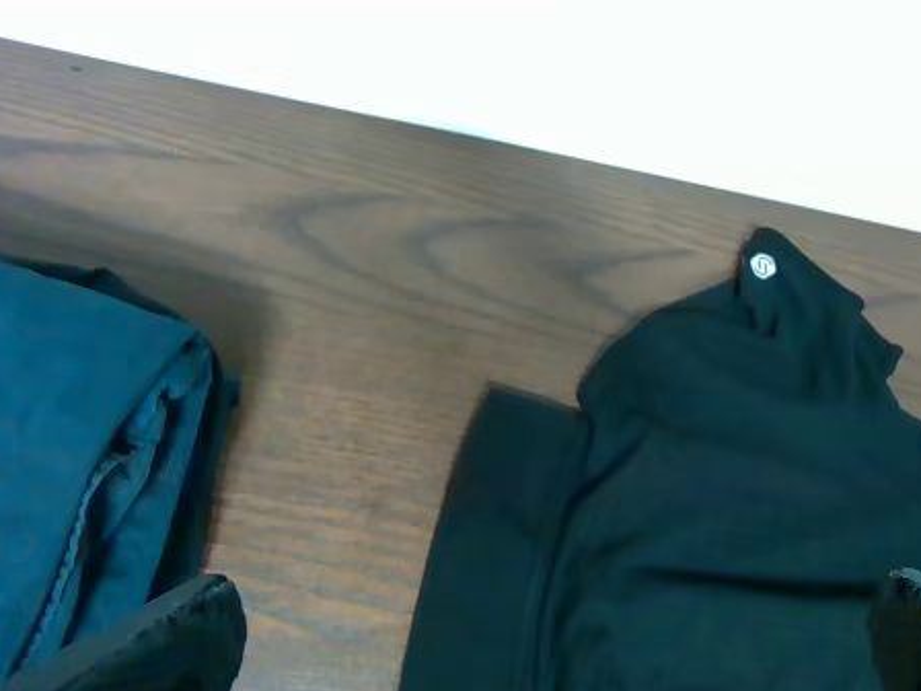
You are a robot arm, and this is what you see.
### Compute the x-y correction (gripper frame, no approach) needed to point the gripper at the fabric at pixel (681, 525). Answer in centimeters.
7.6 right and 20.4 down

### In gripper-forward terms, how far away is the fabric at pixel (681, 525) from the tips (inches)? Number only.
10.6

